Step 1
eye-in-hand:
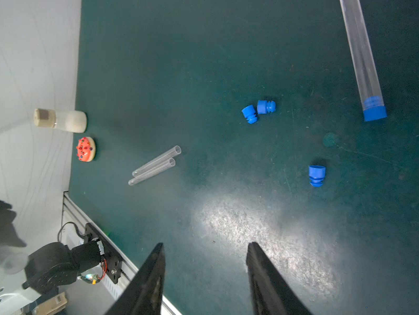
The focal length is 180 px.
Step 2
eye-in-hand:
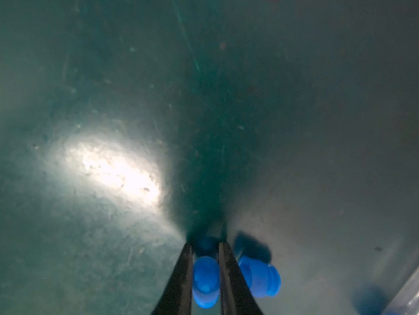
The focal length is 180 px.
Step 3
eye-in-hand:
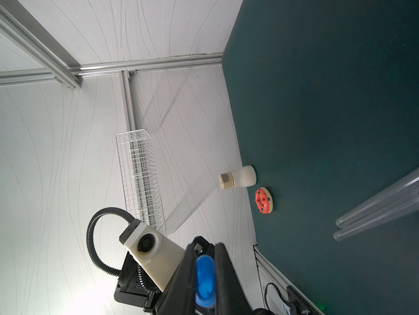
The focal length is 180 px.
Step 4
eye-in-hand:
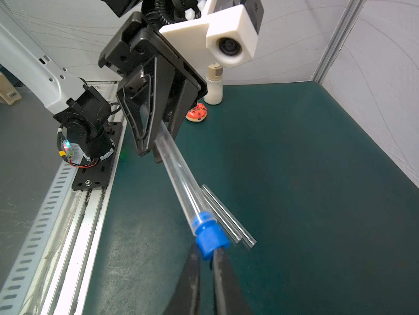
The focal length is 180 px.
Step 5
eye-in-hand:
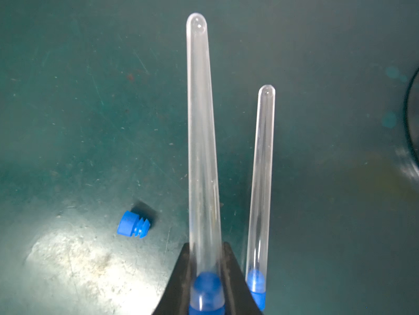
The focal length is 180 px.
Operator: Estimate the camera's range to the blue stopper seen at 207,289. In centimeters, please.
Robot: The blue stopper seen at 207,289 sits about 8.7 cm away.
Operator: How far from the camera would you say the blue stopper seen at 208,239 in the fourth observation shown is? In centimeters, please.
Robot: Estimated at 9.2 cm.
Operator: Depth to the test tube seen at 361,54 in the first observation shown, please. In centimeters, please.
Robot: Close to 18.5 cm.
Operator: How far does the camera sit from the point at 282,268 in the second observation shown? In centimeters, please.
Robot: The depth is 10.3 cm.
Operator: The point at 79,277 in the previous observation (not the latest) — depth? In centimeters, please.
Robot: 28.6 cm, roughly.
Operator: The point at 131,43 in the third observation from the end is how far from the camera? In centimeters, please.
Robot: The camera is 55.3 cm from the point at 131,43 in the third observation from the end.
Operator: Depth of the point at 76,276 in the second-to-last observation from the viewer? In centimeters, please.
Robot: Its depth is about 28.7 cm.
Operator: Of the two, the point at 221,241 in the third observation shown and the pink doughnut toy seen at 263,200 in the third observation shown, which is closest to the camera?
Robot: Looks like the pink doughnut toy seen at 263,200 in the third observation shown.
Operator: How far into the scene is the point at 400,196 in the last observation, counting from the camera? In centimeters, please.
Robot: It's roughly 15.7 cm from the lens.
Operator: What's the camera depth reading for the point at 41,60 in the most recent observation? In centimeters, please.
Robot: Approximately 15.5 cm.
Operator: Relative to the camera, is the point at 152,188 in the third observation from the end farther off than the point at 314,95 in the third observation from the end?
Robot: yes
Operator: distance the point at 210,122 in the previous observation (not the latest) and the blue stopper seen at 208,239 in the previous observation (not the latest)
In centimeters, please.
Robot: 48.1 cm or so.
